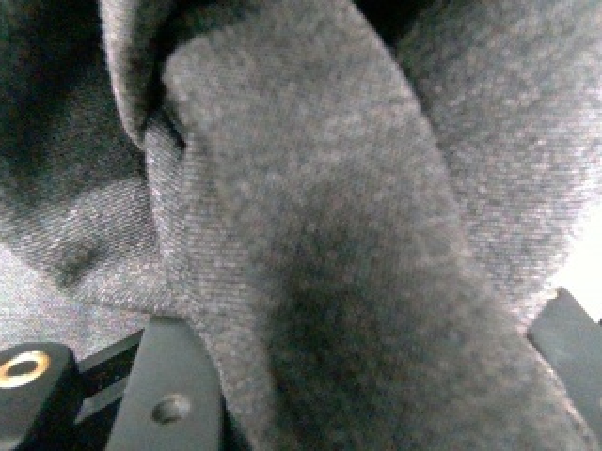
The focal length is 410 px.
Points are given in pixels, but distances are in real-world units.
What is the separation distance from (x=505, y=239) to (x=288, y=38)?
4.6 centimetres

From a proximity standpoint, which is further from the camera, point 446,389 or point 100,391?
point 100,391

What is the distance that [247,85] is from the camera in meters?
0.06

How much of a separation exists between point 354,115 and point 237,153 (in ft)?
0.06

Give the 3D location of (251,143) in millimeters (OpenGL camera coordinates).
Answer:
(-7, 12, -61)

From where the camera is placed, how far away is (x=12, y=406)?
0.208ft

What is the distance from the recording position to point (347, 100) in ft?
0.20

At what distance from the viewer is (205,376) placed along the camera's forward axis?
6.9cm

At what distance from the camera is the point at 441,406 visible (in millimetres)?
51

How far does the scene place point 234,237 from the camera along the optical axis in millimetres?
61

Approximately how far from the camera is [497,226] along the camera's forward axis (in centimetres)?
6.2

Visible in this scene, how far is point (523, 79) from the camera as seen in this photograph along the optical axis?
60 millimetres

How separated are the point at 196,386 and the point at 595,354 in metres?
0.07

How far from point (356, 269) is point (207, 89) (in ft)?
0.12

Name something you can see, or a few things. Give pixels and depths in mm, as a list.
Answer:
- garment (320, 233): 58 mm

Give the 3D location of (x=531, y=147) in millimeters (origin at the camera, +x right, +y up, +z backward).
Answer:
(35, 12, -61)
